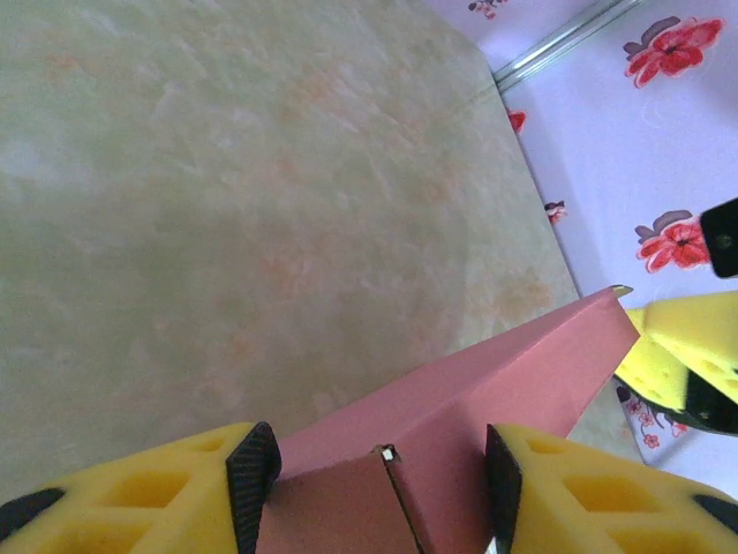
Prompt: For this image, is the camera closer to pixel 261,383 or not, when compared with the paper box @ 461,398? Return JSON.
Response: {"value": false}

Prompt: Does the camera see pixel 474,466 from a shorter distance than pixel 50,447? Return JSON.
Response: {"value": true}

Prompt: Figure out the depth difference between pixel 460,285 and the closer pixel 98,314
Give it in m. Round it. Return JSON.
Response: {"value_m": 0.22}

